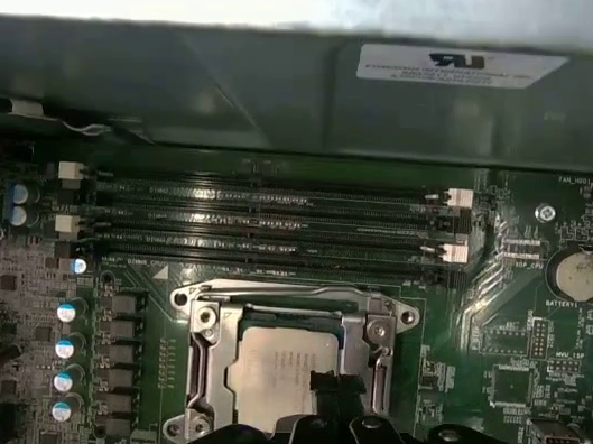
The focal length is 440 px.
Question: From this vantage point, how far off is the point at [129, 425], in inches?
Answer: around 7.4in

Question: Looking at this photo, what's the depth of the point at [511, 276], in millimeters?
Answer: around 181mm

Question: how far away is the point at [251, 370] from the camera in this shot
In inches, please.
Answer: around 7.2in

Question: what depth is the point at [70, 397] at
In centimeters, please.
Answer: around 19.1cm

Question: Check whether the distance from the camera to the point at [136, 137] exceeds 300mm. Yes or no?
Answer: no

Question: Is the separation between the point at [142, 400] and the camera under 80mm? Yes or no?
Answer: no

